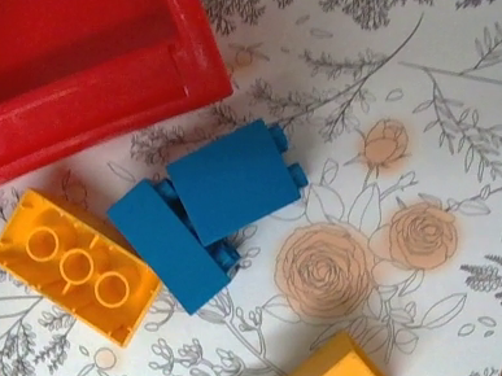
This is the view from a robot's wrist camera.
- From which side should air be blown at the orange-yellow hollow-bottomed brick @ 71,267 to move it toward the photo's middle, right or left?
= left
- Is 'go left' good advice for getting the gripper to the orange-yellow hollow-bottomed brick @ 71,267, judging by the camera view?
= yes
